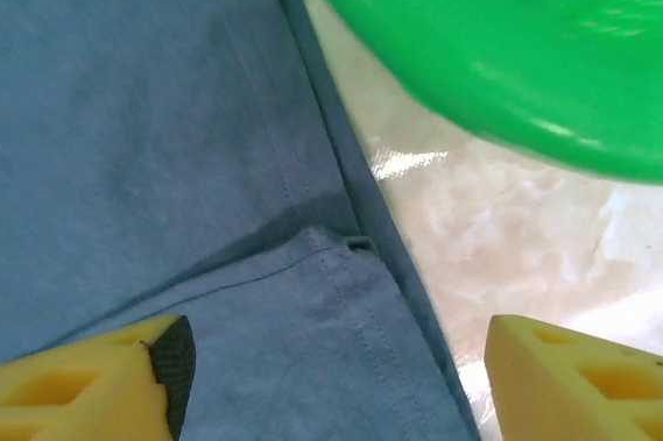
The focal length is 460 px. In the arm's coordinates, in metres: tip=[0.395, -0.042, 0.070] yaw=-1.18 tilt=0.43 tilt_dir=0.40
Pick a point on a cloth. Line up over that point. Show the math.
Cloth: at (164, 161)
Spot straight below the gripper: (338, 269)
Error right in the picture ≈ -0.056 m
Error up in the picture ≈ 0.036 m
Picture right, in the arm's axes = (cos(yaw), sin(yaw)) = (cos(-1.18), sin(-1.18)) = (0.381, -0.925)
Picture up, in the arm's axes = (-sin(yaw), cos(yaw)) = (0.925, 0.381)
Move = error right * picture right + error up * picture up = -0.056 * (0.381, -0.925) + 0.036 * (0.925, 0.381) = (0.012, 0.066) m
New position = tip + move = (0.395, -0.042) + (0.012, 0.066) = (0.407, 0.024) m
Length of the move = sqrt(0.012^2 + 0.066^2) = 0.067 m
Lined up already (within 0.02 m)? 0.067 >= 0.02, so no
